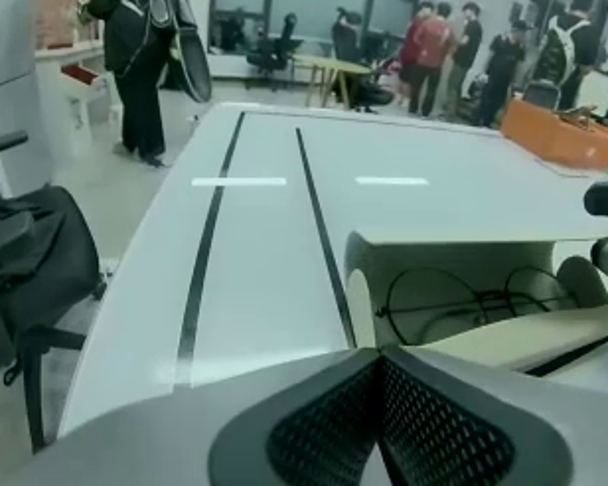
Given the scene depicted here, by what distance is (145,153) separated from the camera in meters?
1.929

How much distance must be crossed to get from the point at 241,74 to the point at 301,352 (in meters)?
5.190

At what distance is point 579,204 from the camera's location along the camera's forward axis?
28.2 cm

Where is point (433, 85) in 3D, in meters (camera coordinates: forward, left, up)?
(3.502, -1.741, 2.199)

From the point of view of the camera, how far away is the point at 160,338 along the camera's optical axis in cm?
14.1

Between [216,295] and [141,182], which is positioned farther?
[141,182]

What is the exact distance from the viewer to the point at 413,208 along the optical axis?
24.6cm

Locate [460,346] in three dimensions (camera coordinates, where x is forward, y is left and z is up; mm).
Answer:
(122, -69, -50)

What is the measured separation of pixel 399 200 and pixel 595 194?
16.1 centimetres

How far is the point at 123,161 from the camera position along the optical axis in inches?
78.14

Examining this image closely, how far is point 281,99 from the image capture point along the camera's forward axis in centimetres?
395.6

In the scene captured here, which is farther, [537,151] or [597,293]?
[537,151]

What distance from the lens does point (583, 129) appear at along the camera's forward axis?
1.253ft

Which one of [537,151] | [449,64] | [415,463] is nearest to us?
[415,463]

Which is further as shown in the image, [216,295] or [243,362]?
[216,295]

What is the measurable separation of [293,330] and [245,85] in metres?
5.048

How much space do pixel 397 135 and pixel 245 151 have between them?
0.233m

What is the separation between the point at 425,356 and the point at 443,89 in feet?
14.740

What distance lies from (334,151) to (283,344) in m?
0.250

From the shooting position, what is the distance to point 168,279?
0.169m

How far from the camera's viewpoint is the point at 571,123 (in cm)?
40.8

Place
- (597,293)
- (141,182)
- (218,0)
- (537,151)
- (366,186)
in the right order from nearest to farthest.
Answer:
(597,293)
(366,186)
(537,151)
(141,182)
(218,0)

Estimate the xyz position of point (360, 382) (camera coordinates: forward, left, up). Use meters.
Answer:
(0.096, -0.017, -0.047)
